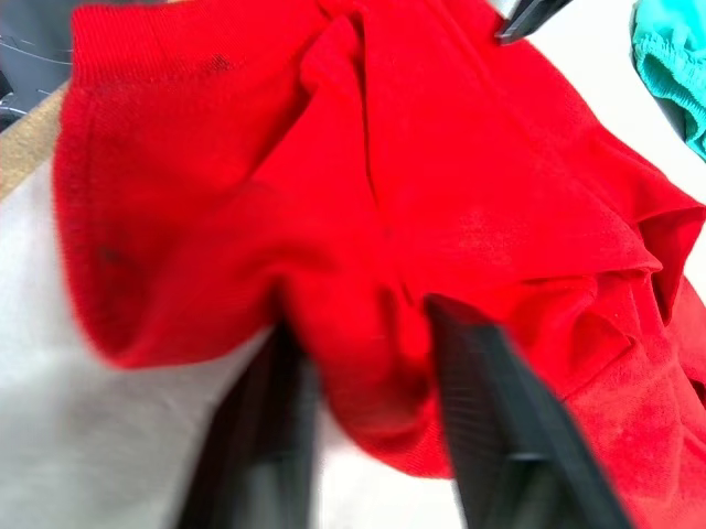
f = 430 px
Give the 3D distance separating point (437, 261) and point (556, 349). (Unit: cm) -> 5.1 centimeters
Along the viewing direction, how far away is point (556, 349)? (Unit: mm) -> 132 millimeters
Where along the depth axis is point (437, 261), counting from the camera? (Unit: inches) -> 4.6 inches
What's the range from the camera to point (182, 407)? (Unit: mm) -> 79 millimeters
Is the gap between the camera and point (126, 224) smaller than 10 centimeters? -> yes
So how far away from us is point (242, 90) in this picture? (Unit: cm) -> 10.0 centimeters
